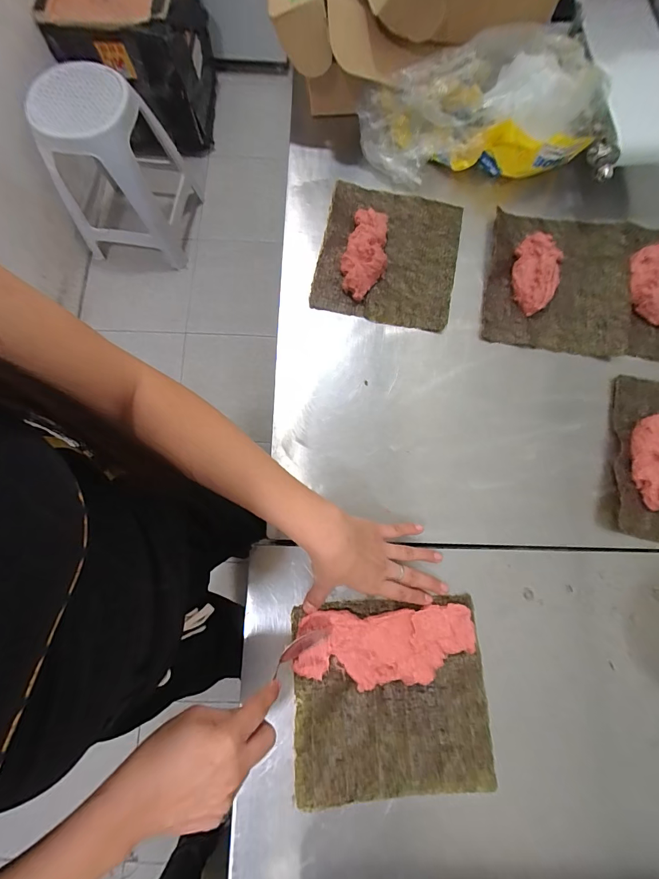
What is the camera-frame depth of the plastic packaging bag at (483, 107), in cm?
49.3
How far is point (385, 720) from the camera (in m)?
0.371
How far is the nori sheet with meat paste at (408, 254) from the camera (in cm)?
49.7
